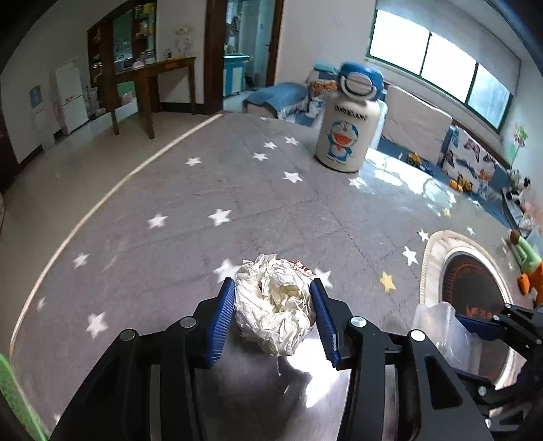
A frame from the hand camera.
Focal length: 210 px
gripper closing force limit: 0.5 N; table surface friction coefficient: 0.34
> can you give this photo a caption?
a robot gripper closes in on a crumpled paper ball on a grey table with stars.
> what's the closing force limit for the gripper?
0.5 N
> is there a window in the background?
yes, there is
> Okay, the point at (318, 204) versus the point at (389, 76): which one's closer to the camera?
the point at (318, 204)
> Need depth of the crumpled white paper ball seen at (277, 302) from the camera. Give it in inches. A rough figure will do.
5 in
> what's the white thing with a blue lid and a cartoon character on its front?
a container, maybe a flask or jar
